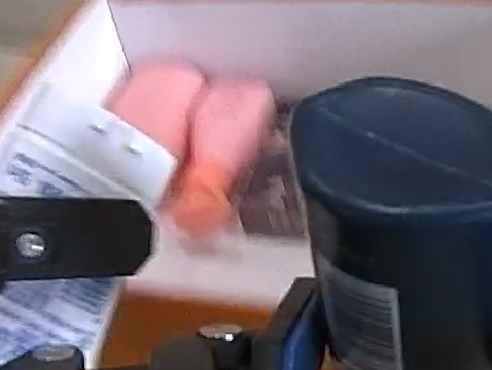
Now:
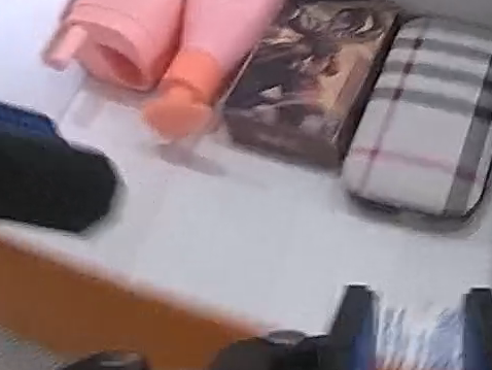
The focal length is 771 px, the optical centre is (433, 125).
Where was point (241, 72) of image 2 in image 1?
[247, 176]
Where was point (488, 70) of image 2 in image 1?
hidden
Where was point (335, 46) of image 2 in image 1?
hidden
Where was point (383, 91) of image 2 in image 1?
hidden
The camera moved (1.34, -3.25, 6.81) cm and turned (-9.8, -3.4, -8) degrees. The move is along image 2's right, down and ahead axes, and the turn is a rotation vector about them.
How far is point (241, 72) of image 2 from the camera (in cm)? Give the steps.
In image 1: (247, 176)
Lens distortion: small
Corrected for the turn = (247, 176) rotated by (9.8, 3.4, 8) degrees = (298, 21)
Disparity in x = 298 − 241 = 57 px
Pixels from centre = 298 − 433 = -135 px
Depth = (focal length × move right − pixels from centre × move ahead) ÷ disparity = (771 × 1.34 − (-135) × 6.81) ÷ 57 = (1033.14 − (-919.35)) ÷ 57 = 1952.49 ÷ 57 = 34.3 cm
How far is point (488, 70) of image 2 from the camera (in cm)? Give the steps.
In image 1: hidden, so can't triangulate
Depth by eye ≈ 34.6 cm
